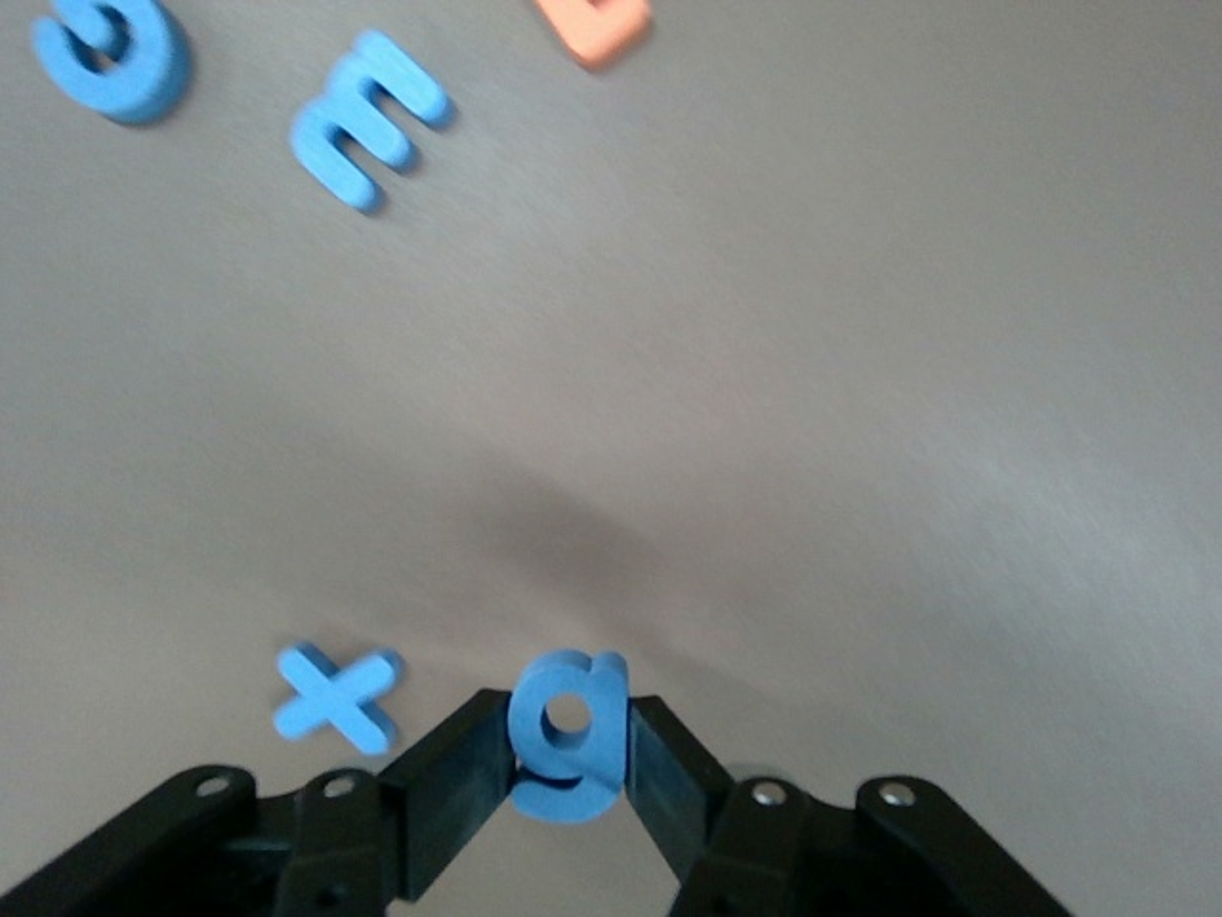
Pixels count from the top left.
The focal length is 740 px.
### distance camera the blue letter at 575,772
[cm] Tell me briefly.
Along the camera's viewing axis, the blue letter at 575,772 is 14.4 cm out.

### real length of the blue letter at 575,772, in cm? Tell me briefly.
The overall length of the blue letter at 575,772 works out to 3.4 cm.

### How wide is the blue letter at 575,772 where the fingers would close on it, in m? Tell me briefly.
To fit around the blue letter at 575,772, the fingers should spread 0.023 m.

